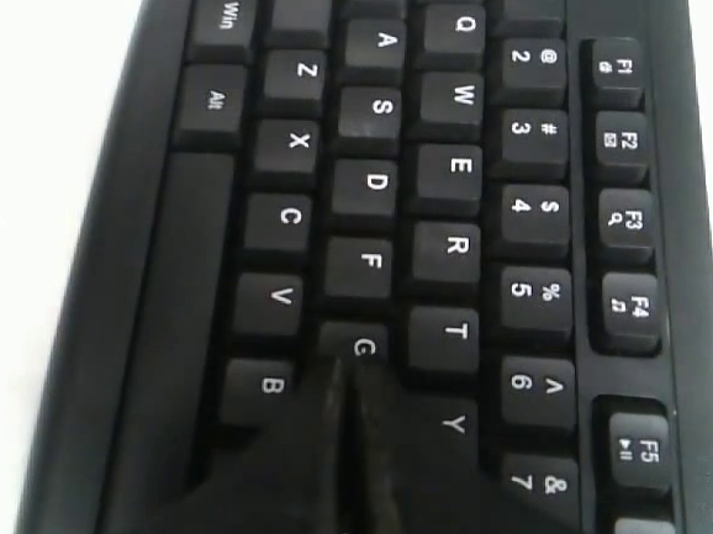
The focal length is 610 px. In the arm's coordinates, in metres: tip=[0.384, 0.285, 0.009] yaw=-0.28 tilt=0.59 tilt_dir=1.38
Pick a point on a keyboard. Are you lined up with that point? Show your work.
Keyboard: pixel (444, 184)
Going straight down, the gripper lands at: (350, 430)
Error right in the image ≈ 0.020 m
Error up in the image ≈ 0.053 m
Image right, in the arm's axes = (cos(yaw), sin(yaw)) = (cos(-0.28), sin(-0.28)) = (0.961, -0.276)
Image up, in the arm's axes = (-sin(yaw), cos(yaw)) = (0.276, 0.961)
Move = error right × image right + error up × image up = 0.020 × (0.961, -0.276) + 0.053 × (0.276, 0.961) = (0.034, 0.045) m
New position = tip + move = (0.384, 0.285) + (0.034, 0.045) = (0.418, 0.330) m
Length of the move = √(0.034² + 0.045²) = 0.056 m
Lined up (within 0.02 m)? 0.056 ≥ 0.02, so no
